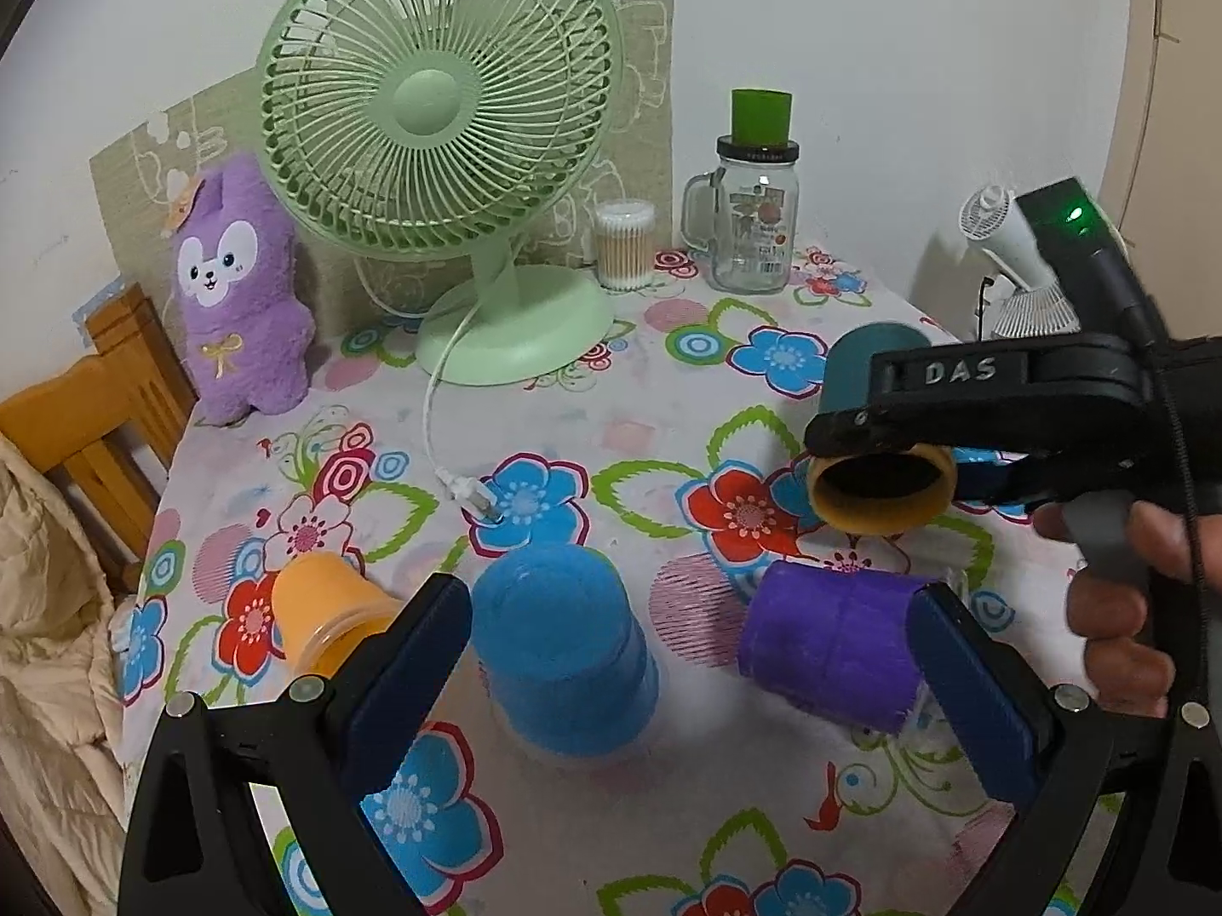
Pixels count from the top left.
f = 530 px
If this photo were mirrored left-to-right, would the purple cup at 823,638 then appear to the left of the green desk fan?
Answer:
Yes.
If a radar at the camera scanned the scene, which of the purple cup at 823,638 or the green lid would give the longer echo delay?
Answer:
The green lid.
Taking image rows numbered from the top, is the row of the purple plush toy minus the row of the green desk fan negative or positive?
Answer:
Positive.
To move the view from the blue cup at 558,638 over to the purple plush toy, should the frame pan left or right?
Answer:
Left.
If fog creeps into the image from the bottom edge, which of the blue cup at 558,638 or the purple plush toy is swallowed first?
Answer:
The blue cup.
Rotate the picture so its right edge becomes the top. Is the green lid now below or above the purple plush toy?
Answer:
Above.
